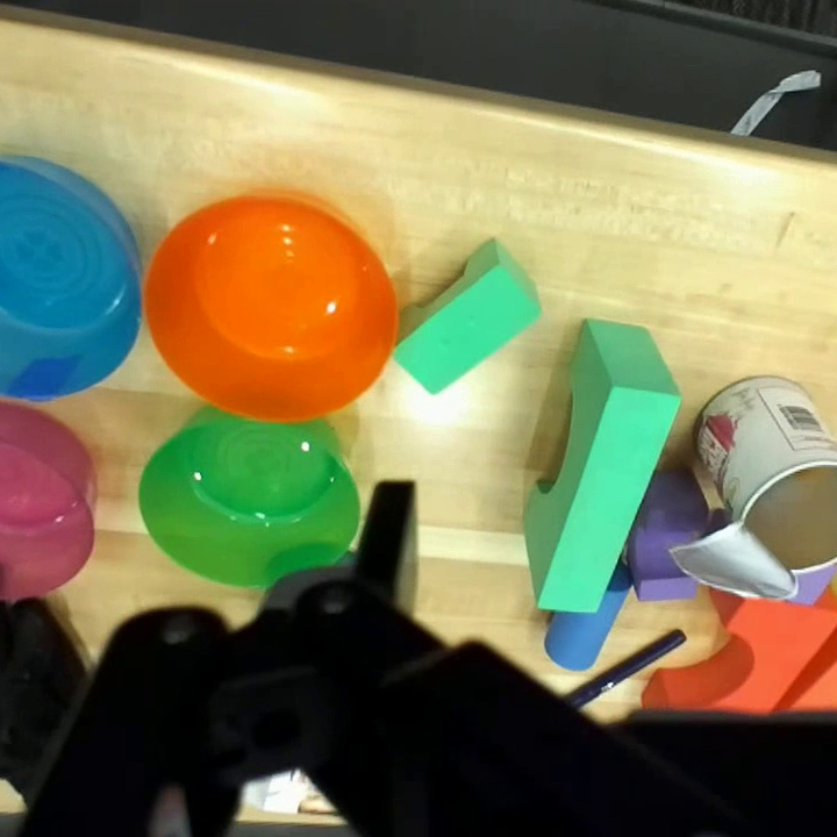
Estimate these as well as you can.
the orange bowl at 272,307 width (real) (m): 0.12
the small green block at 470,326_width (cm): 4
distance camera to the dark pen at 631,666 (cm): 61
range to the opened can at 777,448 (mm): 436
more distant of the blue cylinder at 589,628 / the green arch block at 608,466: blue cylinder
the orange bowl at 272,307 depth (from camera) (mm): 429
